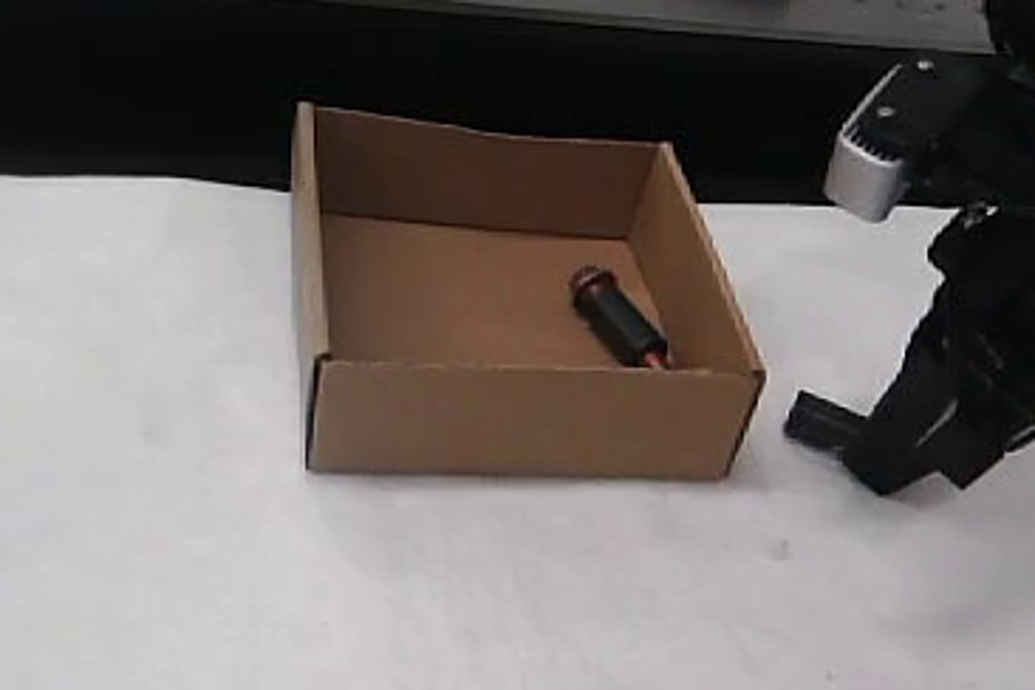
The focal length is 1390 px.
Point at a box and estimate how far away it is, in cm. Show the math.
Position in the image: (445, 343)
Edge pixels: (295, 288), (731, 298)
Size in pixels = √((731 − 295)² + (298 − 288)²) = 436 px
Physical size ≈ 15.4 cm
Depth = focal length × physical size / size in pixels = 1390 × 15.4 / 436 = 49.1 cm
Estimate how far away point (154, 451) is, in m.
0.450
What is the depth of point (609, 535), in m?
0.473
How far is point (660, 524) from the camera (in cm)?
48.3
